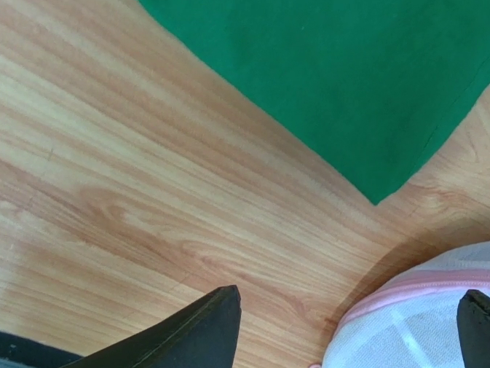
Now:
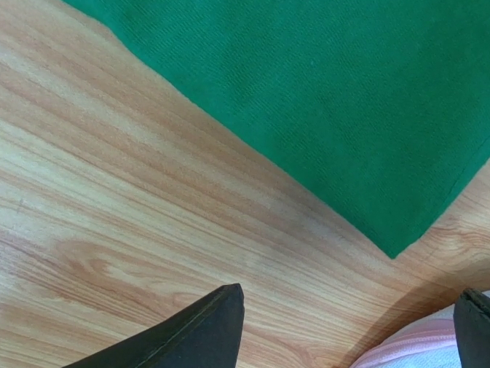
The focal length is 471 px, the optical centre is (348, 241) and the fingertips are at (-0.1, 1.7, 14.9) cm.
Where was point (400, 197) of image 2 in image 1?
[384, 154]
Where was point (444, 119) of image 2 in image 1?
[421, 83]
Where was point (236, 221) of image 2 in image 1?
[238, 174]
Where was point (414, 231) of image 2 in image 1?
[393, 182]
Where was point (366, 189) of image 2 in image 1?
[350, 141]
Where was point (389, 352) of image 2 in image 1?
[376, 301]
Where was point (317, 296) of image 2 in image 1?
[310, 249]
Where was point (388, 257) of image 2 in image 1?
[374, 213]
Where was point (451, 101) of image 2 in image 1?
[427, 66]
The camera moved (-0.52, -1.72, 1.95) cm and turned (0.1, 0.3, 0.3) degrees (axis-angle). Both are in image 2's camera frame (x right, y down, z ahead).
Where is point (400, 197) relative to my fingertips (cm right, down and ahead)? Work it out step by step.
Match in image 1: (384, 154)
Lens distortion: small
Without the rotation = (384, 154) rotated by (-0.1, -0.3, -0.3) degrees = (381, 155)
Parallax in y = 155 - 197 = -42 px
Pixels from centre = 155 - 241 = -86 px
Depth = (focal length * move down - pixels from centre * move ahead) / parallax = (471 * (-1.72) - (-86) * 1.95) / (-42) = (-810.12 - (-167.7)) / (-42) = -642.42 / (-42) = 15.3 cm
Right of the camera = (x - centre x) * depth / focal length = (400 - 348) * 15.3 / 471 = 1.7 cm
Down from the camera = (y - centre y) * depth / focal length = (197 - 241) * 15.3 / 471 = -1.4 cm
From the fingertips = (right, down, depth) - fingertips = (1.7, -1.4, 15.3) - (-0.1, 1.7, 14.9) = (1.8, -3.1, 0.4) cm
Between the fingers? no
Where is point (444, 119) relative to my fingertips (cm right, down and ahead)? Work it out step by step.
Match in image 1: (421, 83)
Lens distortion: small
Without the rotation = (421, 83) rotated by (-0.1, -0.3, -0.3) degrees = (418, 84)
Parallax in y = 84 - 119 = -35 px
Pixels from centre = 84 - 241 = -157 px
Depth = (focal length * move down - pixels from centre * move ahead) / parallax = (471 * (-1.72) - (-157) * 1.95) / (-35) = (-810.12 - (-306.15)) / (-35) = -503.97 / (-35) = 14.4 cm
Right of the camera = (x - centre x) * depth / focal length = (444 - 348) * 14.4 / 471 = 2.9 cm
Down from the camera = (y - centre y) * depth / focal length = (119 - 241) * 14.4 / 471 = -3.7 cm
From the fingertips = (right, down, depth) - fingertips = (2.9, -3.7, 14.4) - (-0.1, 1.7, 14.9) = (3.0, -5.4, -0.5) cm
Between the fingers? no
